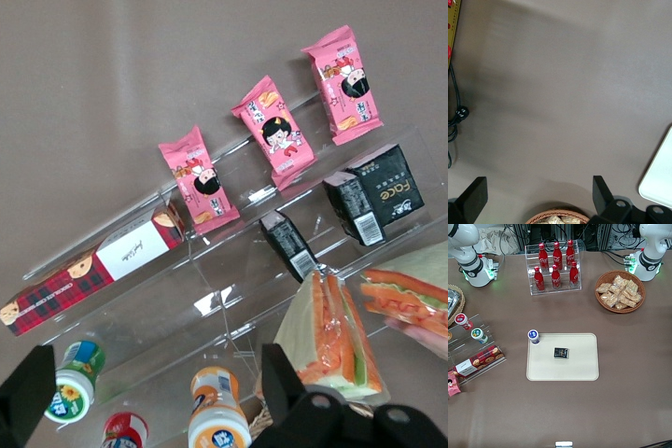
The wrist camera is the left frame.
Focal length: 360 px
From fingertips to the plaid cookie box located at (92,273), what's the distance (metres)?
0.270 m.

Teleop check — nudging the hand 0.1 m forward, would it still be short of the black box located at (388,195)? (yes/no)
Yes.

Which way and how far, horizontally and vertically, to line the fingers up with the little orange-capped bottle located at (218,403) (metres)?
0.041 m to the right, then 0.135 m down.

Checking alignment with the black box located at (388,195): does the arm go left or right?
Right.

would 0.1 m of forward travel leave the gripper short of the little orange-capped bottle located at (218,403)
(yes/no)
Yes.

